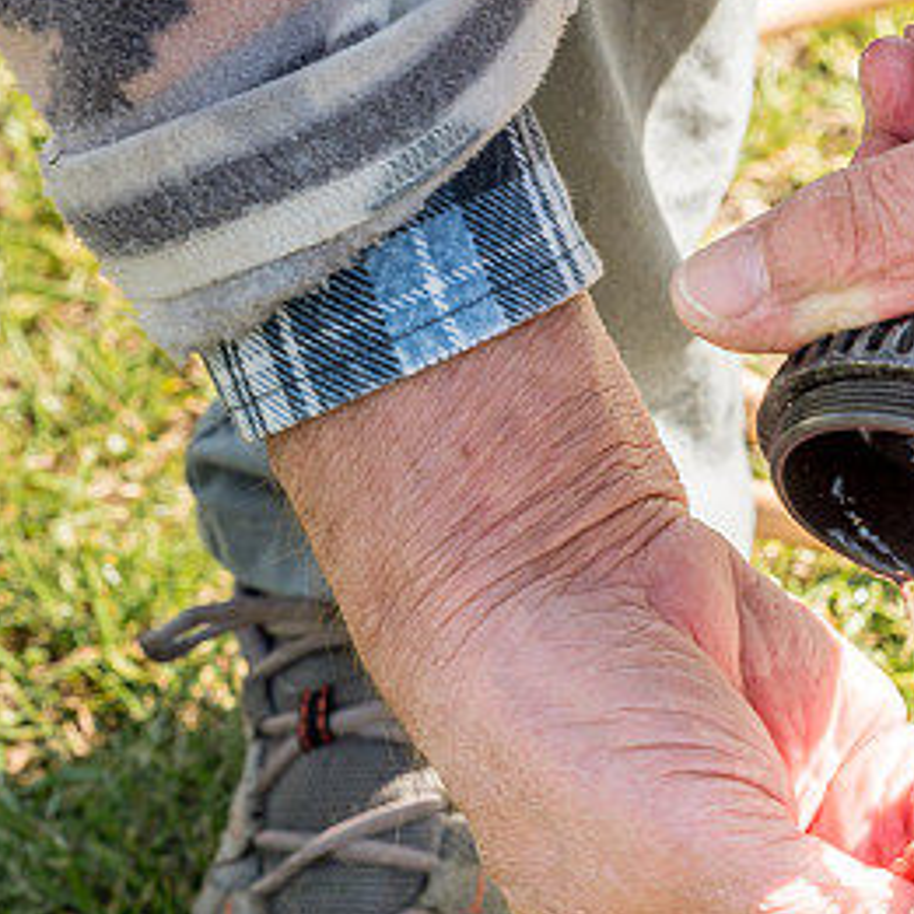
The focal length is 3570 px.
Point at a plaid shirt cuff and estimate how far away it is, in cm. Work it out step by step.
Pixel: (414, 292)
Opposite edges: (225, 407), (565, 194)
Apparent size = √((565 − 225)² + (407 − 194)²) = 401 px
Physical size ≈ 7.4 cm
Depth = focal length × physical size / apparent size = 3570 × 7.4 / 401 = 65.9 cm
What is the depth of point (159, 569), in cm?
102.2
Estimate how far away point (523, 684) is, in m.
0.666
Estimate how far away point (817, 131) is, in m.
1.178
